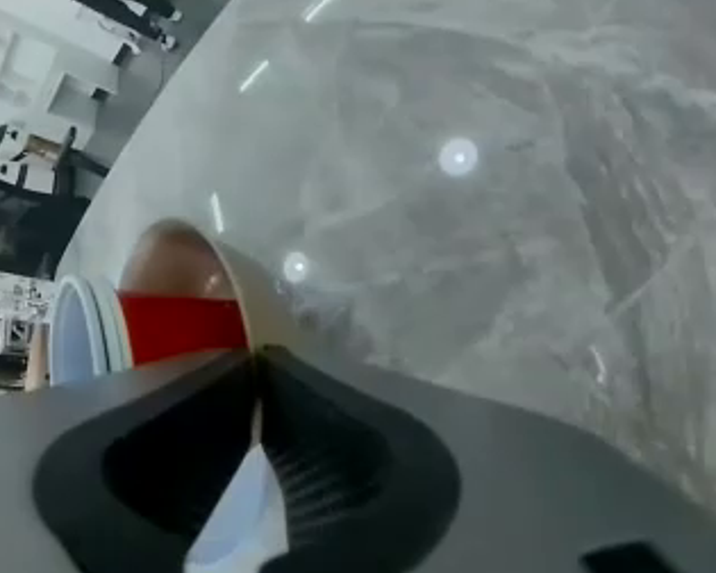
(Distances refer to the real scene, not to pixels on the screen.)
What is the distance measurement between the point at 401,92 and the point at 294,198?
0.331 ft

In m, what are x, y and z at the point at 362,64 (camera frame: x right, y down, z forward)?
(0.010, -0.146, 0.202)

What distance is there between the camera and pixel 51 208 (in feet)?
3.470

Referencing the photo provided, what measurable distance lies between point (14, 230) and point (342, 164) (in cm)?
151.6

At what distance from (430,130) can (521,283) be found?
0.092 metres

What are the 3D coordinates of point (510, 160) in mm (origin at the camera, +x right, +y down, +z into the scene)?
(77, -57, 160)

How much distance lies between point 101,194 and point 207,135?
0.317m

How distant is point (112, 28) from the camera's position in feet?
6.652

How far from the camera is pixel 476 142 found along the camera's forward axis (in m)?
0.168

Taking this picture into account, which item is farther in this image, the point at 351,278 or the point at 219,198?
the point at 219,198

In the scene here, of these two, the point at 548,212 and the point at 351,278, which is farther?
the point at 351,278

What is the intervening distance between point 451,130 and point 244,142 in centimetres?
17.7

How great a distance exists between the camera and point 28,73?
199.0 centimetres

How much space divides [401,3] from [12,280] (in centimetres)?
63.5

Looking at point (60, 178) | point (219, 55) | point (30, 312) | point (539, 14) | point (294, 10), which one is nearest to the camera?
point (539, 14)

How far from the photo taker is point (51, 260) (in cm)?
77.9

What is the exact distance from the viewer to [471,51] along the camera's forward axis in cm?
16.5

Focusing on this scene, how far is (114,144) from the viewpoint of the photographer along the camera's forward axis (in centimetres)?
230.1

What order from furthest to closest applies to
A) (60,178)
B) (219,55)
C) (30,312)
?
(60,178) > (30,312) > (219,55)

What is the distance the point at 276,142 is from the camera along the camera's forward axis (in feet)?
0.794

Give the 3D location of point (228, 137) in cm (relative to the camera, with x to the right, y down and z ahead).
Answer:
(-11.5, -13.2, 27.4)

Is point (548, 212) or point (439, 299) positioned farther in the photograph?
point (439, 299)

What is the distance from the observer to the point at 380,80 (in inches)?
7.69
